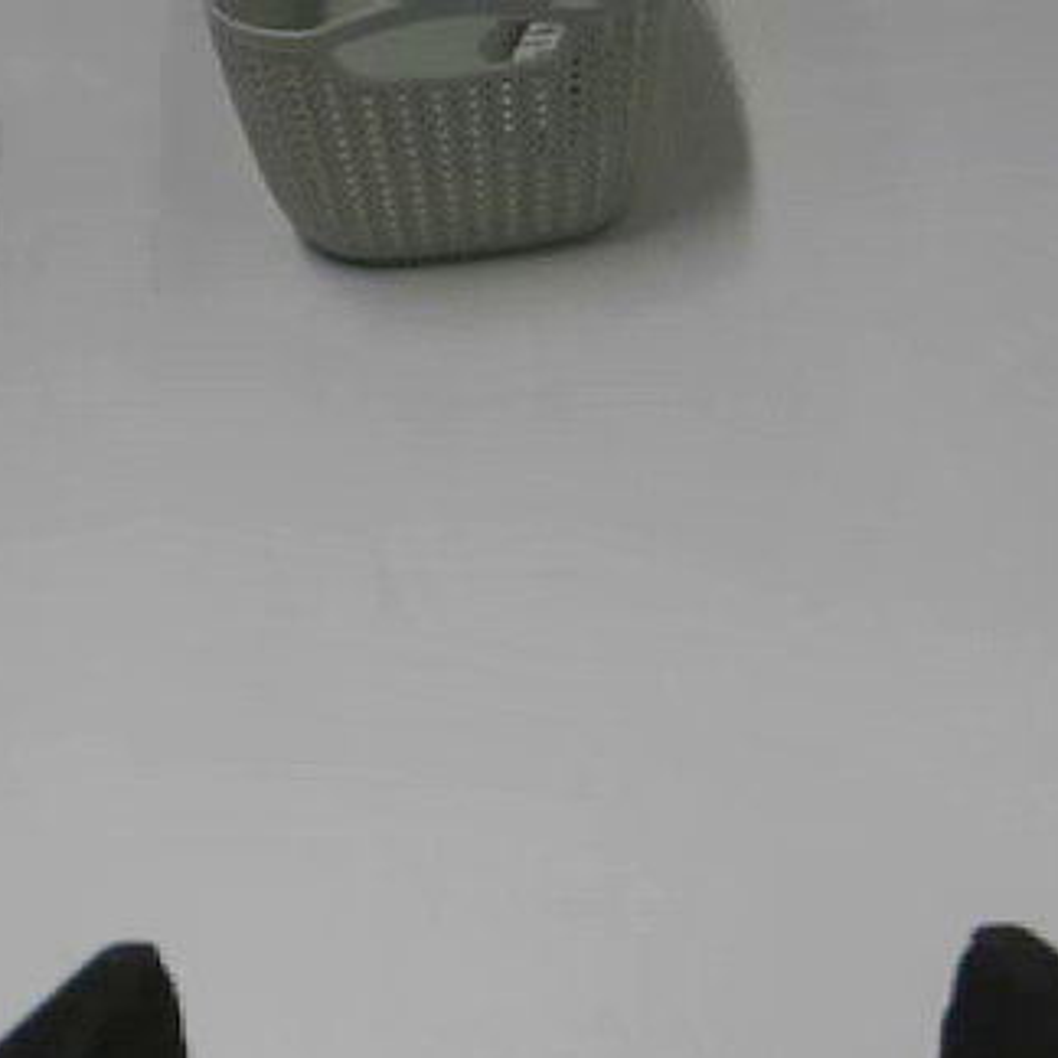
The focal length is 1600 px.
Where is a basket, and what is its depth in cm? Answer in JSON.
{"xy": [452, 151], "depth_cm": 49.7}
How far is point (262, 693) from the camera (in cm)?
43.0
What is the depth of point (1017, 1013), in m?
0.10
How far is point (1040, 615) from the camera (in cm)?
43.3
